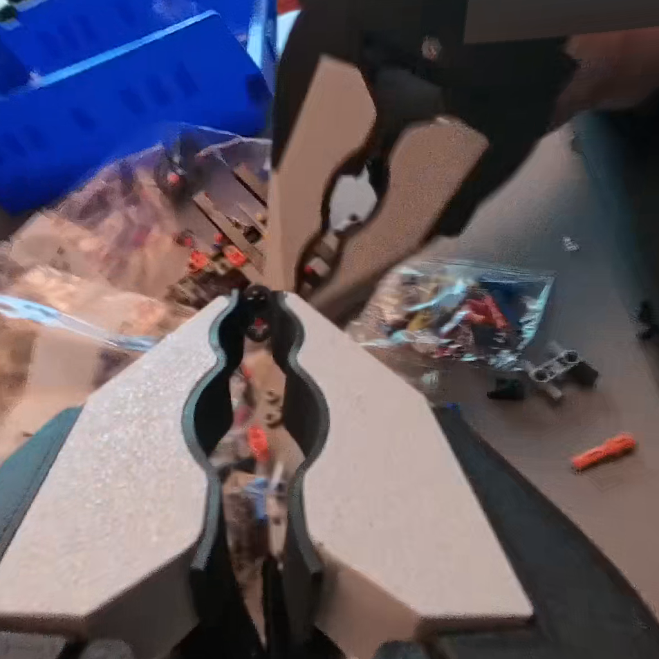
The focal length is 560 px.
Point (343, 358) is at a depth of four inches.
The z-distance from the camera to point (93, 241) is sixteen inches.
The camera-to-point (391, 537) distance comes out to three inches.
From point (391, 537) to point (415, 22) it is seven inches.
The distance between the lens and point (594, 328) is eleven inches.
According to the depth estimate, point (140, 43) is fifteen inches from the camera.
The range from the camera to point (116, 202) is sixteen inches.
